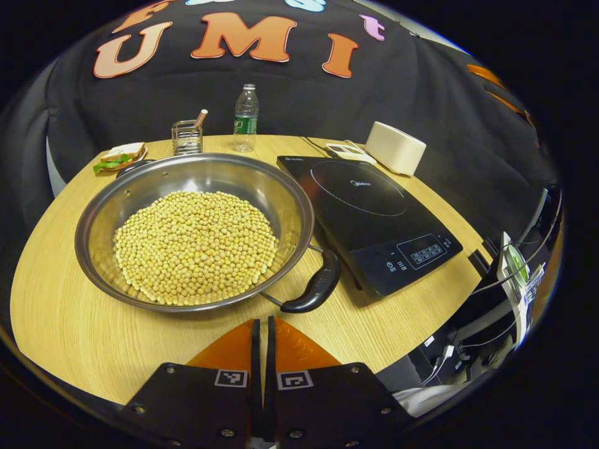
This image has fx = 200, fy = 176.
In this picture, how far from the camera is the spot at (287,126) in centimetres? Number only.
71.0
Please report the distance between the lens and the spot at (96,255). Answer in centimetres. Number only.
12.2
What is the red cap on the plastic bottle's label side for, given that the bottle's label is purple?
The label is green, not purple.
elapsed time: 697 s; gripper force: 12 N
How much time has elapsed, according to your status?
697 s
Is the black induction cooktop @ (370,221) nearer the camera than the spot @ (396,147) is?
yep
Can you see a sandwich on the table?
Yes, there is a sandwich at the left side of the table.
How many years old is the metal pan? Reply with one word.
Unknown
